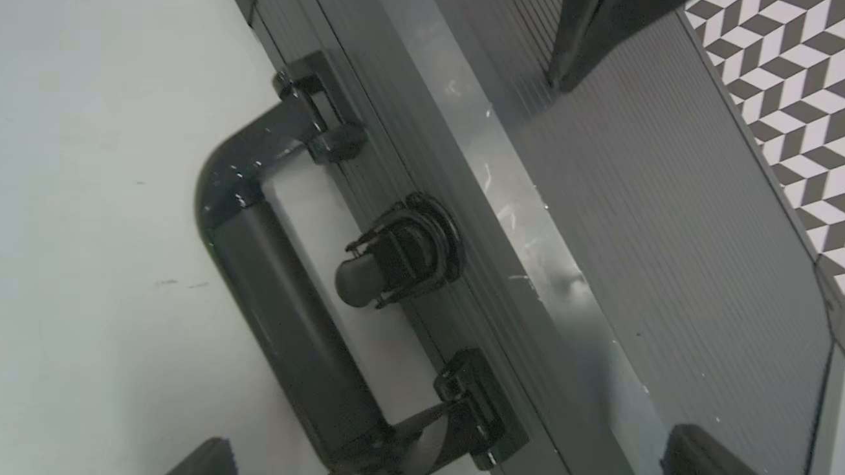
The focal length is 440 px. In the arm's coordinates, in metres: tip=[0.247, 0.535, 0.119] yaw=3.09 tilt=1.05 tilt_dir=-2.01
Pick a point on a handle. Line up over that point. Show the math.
Handle: at (282, 314)
Spot straight below the gripper: (277, 442)
Gap right in the picture: about -0.014 m
Gap up in the picture: about 0.038 m
Picture right, in the arm's axes = (cos(yaw), sin(yaw)) = (cos(3.09), sin(3.09)) = (-0.999, 0.052)
Picture up, in the arm's axes = (-sin(yaw), cos(yaw)) = (-0.052, -0.999)
Move = gap right * picture right + gap up * picture up = -0.014 * (-0.999, 0.052) + 0.038 * (-0.052, -0.999) = (0.012, -0.039) m
Target = tip + move = (0.247, 0.535) + (0.012, -0.039) = (0.259, 0.496) m
Distance to move = sqrt(0.012^2 + (-0.039)^2) = 0.041 m
Lined up before moving (within 0.02 m)? 0.041 >= 0.02, so no
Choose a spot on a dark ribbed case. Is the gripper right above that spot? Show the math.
Dark ribbed case: at (644, 240)
Spot straight below the gripper: (277, 442)
Gap right in the picture: about 0.098 m
Gap up in the picture: about 0.066 m
Picture right, in the arm's axes = (cos(yaw), sin(yaw)) = (cos(3.09), sin(3.09)) = (-0.999, 0.052)
Picture up, in the arm's axes = (-sin(yaw), cos(yaw)) = (-0.052, -0.999)
Move = gap right * picture right + gap up * picture up = 0.098 * (-0.999, 0.052) + 0.066 * (-0.052, -0.999) = (-0.101, -0.061) m
Target = tip + move = (0.247, 0.535) + (-0.101, -0.061) = (0.146, 0.474) m
Distance to move = sqrt((-0.101)^2 + (-0.061)^2) = 0.118 m
Lined up (within 0.02 m)? 0.118 >= 0.02, so no
